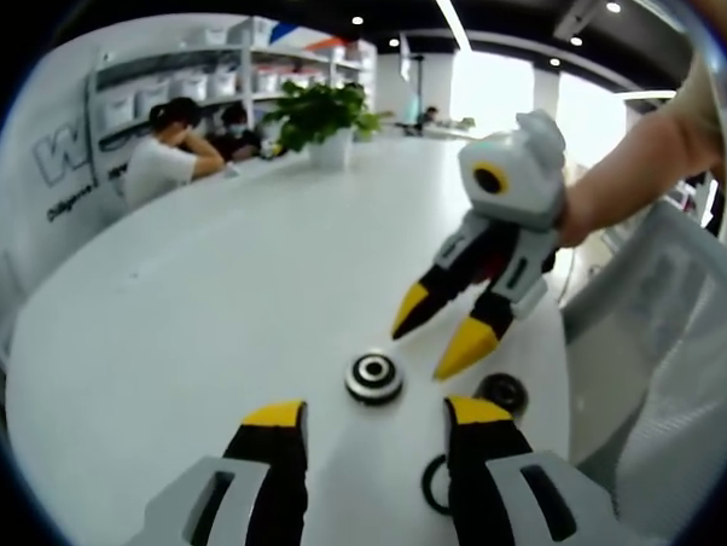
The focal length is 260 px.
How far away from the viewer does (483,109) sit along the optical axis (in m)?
3.930

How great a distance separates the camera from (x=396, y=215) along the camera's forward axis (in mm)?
443

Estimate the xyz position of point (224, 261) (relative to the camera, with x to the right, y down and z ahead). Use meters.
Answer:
(-0.203, -0.018, 0.335)

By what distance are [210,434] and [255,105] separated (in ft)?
9.557

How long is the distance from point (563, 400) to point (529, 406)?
38 mm

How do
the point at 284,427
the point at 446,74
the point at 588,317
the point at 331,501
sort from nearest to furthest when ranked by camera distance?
the point at 284,427 → the point at 331,501 → the point at 588,317 → the point at 446,74

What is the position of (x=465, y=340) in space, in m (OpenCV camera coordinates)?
(0.065, 0.043, 0.151)

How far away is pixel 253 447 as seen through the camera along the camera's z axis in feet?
0.218

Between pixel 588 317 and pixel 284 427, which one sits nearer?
pixel 284 427

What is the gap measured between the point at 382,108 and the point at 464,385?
5657 millimetres

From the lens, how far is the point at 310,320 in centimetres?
24.0

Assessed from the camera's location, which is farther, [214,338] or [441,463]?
[214,338]

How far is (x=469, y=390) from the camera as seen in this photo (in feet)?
0.565

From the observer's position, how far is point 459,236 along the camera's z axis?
0.207 m

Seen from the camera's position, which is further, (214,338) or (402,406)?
(214,338)

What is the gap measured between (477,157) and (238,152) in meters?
1.801

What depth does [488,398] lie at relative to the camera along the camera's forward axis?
0.146m

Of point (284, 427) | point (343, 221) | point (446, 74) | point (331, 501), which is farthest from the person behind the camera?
point (446, 74)

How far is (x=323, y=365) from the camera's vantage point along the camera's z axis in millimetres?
198

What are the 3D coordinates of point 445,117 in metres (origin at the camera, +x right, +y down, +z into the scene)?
(1.627, -3.184, 4.358)

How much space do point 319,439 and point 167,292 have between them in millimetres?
287

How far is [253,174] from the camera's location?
2.641 ft

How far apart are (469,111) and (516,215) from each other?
5.440 metres
